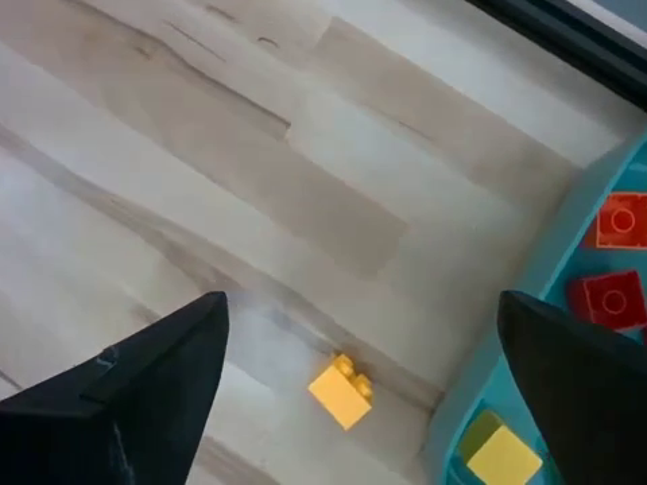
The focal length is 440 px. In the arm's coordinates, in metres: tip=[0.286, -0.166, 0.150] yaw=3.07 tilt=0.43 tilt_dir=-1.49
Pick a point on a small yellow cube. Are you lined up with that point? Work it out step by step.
Small yellow cube: pixel (340, 385)
Going straight down, the gripper lands at: (368, 288)
Error right in the picture ≈ -0.015 m
Error up in the picture ≈ -0.051 m
Picture right, in the arm's axes = (cos(yaw), sin(yaw)) = (cos(3.07), sin(3.07)) = (-0.997, 0.072)
Picture up, in the arm's axes = (-sin(yaw), cos(yaw)) = (-0.072, -0.997)
Move = error right × picture right + error up × picture up = -0.015 × (-0.997, 0.072) + (-0.051) × (-0.072, -0.997) = (0.019, 0.050) m
Goal = tip + move = (0.286, -0.166) + (0.019, 0.050) = (0.305, -0.116) m
Distance to move = √(0.019² + 0.050²) = 0.053 m
Lined up (within 0.02 m)? 0.053 ≥ 0.02, so no
